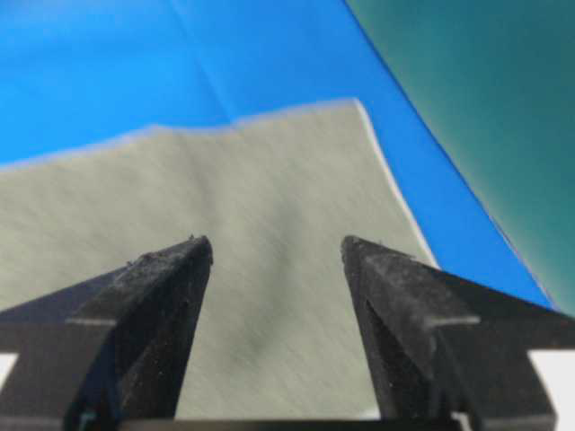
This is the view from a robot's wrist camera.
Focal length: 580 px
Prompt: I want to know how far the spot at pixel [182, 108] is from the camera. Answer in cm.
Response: It's 44.6cm away.

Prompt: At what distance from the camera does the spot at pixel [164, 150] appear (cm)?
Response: The camera is 41.7cm from the spot at pixel [164, 150].

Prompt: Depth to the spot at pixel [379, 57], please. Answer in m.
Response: The depth is 0.486m.

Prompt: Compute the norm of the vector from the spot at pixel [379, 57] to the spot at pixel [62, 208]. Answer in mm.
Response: It comes to 279mm.

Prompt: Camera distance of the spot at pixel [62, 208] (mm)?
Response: Estimated at 383mm.

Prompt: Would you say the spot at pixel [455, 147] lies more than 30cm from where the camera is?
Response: yes

